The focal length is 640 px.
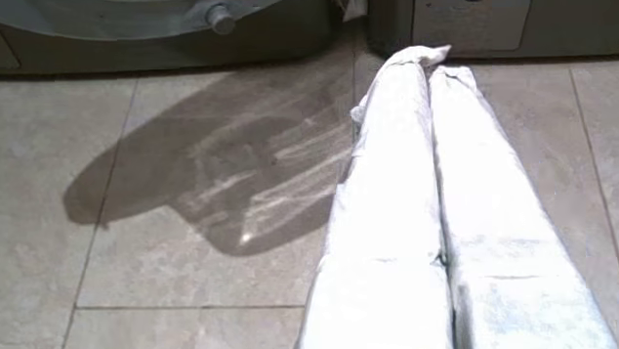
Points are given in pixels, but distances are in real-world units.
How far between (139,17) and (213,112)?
0.403 m

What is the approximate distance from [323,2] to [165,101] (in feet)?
0.922

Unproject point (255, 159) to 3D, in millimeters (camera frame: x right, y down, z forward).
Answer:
(-77, -23, 912)

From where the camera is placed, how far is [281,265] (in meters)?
0.824

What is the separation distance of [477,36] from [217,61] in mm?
389

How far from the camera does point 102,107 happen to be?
3.233ft

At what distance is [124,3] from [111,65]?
1.504 feet

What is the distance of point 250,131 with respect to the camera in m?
0.938

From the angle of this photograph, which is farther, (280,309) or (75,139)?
(75,139)

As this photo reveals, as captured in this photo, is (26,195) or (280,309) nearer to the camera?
(280,309)

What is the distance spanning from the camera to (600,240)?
2.618 ft

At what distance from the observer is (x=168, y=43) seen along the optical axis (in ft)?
3.080

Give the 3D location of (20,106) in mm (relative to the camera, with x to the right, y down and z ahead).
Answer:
(-433, -106, 998)

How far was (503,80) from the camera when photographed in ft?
3.117

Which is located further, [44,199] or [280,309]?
[44,199]

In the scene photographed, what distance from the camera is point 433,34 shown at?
0.909 metres

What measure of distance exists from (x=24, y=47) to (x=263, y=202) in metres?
0.414

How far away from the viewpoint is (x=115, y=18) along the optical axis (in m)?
0.551

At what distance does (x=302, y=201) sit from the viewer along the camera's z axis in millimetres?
870

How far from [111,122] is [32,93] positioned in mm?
145

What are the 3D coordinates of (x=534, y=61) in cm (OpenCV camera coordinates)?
(34.6, -17.6, 96.3)
